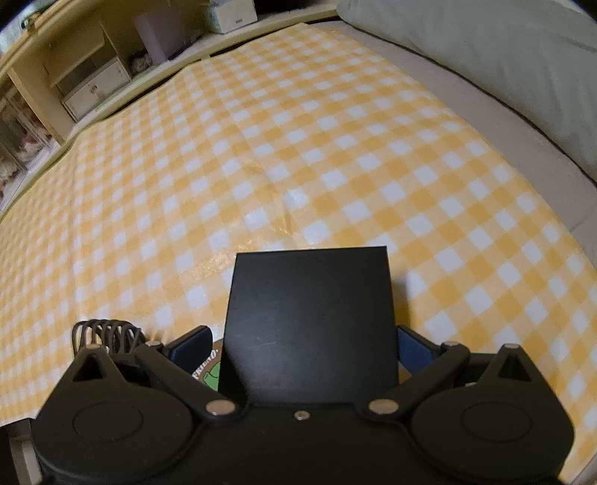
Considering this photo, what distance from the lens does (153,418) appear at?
46 millimetres

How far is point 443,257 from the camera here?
0.185 m

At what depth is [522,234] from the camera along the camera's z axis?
17.6 centimetres

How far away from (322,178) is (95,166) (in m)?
0.371

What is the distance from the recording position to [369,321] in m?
0.120

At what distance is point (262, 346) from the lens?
0.398 ft

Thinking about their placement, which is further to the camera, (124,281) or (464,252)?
(124,281)

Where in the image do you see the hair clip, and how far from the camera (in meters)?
(106,334), 0.166 meters

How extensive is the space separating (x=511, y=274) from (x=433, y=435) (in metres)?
0.178

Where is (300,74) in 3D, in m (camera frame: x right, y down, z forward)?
(-0.007, -0.262, 0.329)

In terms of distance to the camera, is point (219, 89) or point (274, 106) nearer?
point (274, 106)

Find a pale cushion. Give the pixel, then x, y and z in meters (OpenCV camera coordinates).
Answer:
(485, 56), at (0.239, -0.268, 0.231)

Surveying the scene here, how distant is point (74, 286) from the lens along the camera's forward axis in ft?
0.798

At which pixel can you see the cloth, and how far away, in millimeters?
[261,149], 268 millimeters

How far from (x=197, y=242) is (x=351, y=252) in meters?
0.151

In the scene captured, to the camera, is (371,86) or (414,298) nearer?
(414,298)

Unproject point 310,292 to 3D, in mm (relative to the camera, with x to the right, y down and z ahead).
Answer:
(2, 16, 130)

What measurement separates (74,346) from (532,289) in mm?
371

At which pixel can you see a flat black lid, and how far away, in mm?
(310, 321), 124 mm

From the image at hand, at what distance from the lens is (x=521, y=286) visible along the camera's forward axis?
6.22 inches

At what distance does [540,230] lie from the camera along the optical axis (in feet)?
0.567
